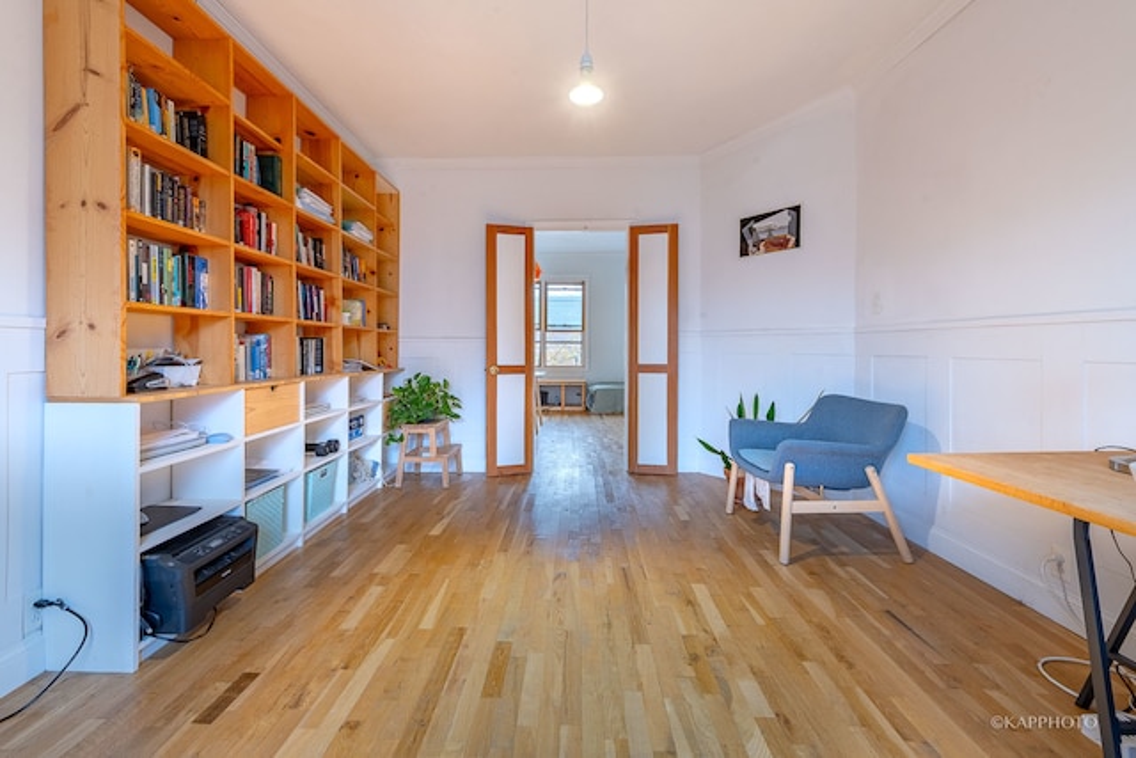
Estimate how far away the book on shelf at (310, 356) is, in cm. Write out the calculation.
Endpoints: (311, 336), (311, 375)
Physical size: about 22.0 cm
Size in pixels = 375 - 336 = 39 px
Focal length: about 520 px
Distance = focal length * physical size / size in pixels = 520 * 22.0 / 39 = 293.3 cm
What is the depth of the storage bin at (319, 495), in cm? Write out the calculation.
Endpoints: (335, 460), (307, 523)
Physical size: about 39.2 cm
Size in pixels = sqrt((335 - 307)^2 + (523 - 460)^2) = 69 px
Distance = focal length * physical size / size in pixels = 520 * 39.2 / 69 = 295.4 cm
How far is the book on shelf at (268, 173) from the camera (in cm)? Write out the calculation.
Endpoints: (271, 152), (271, 192)
Physical size: about 20.4 cm
Size in pixels = 192 - 152 = 40 px
Distance = focal length * physical size / size in pixels = 520 * 20.4 / 40 = 265.2 cm
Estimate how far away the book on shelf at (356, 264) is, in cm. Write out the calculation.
Endpoints: (343, 247), (366, 281)
Physical size: about 28.1 cm
Size in pixels = sqrt((366 - 343)^2 + (281 - 247)^2) = 41 px
Distance = focal length * physical size / size in pixels = 520 * 28.1 / 41 = 356.4 cm
